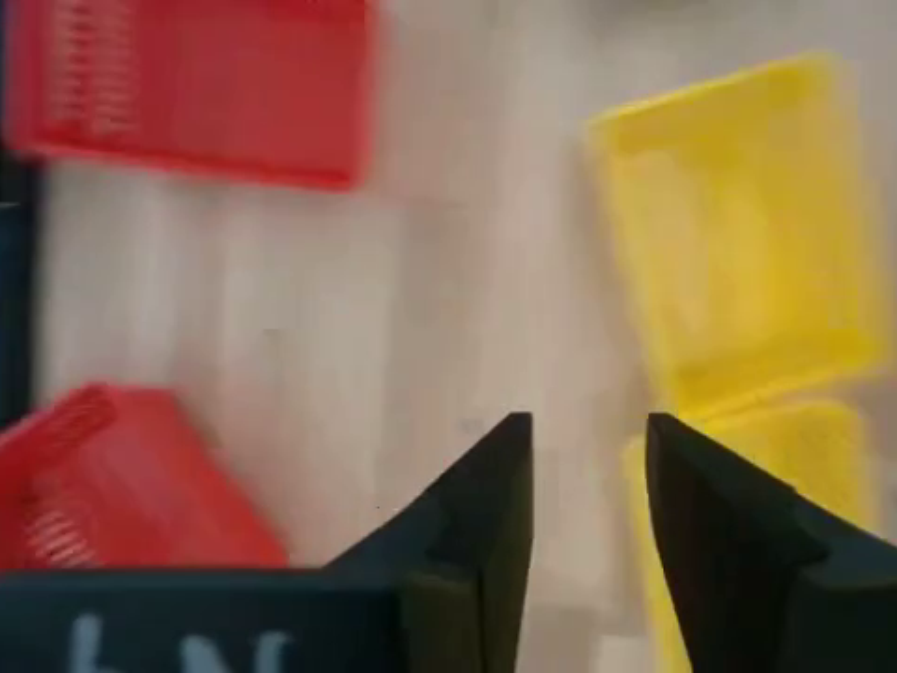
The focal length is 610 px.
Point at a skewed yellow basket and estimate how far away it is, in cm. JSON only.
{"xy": [726, 157], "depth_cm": 32.8}
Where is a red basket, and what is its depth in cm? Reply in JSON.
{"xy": [215, 86], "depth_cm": 31.4}
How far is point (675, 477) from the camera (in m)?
0.083
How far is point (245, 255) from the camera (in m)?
0.324
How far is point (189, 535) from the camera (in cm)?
30.0
